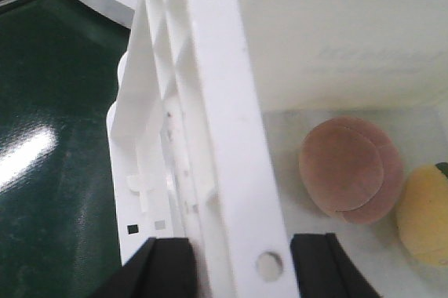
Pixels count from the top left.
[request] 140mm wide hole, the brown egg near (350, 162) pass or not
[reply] yes
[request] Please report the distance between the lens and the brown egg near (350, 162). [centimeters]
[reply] 33.4cm
